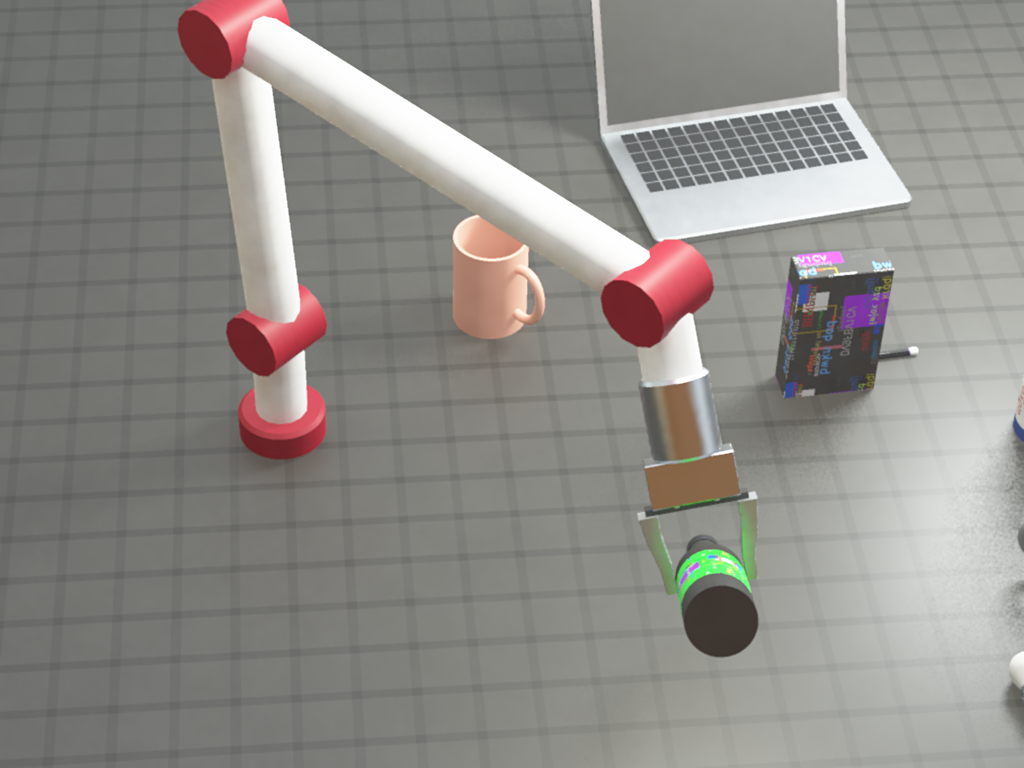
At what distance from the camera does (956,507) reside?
2.214m

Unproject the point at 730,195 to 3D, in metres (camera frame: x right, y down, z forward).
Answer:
(0.245, -0.211, 2.554)

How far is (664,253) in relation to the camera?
189.3 cm

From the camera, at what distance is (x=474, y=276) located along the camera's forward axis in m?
2.330

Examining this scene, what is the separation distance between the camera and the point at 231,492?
7.242 feet

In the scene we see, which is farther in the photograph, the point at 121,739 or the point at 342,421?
the point at 342,421

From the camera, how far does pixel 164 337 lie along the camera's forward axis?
2.373 m

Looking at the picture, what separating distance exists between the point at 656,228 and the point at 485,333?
0.839 feet

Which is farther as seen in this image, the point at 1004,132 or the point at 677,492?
the point at 1004,132

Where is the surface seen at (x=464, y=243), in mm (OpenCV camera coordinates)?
(-49, -146, 2375)

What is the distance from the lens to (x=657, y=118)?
2.645 m

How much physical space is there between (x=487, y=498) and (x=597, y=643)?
21.0 centimetres

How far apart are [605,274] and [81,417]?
65.3 cm

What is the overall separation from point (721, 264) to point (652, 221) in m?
0.094

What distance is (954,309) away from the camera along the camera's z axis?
7.987ft

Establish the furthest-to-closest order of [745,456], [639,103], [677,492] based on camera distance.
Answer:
[639,103] → [745,456] → [677,492]

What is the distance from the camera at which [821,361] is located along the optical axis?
2.297 metres
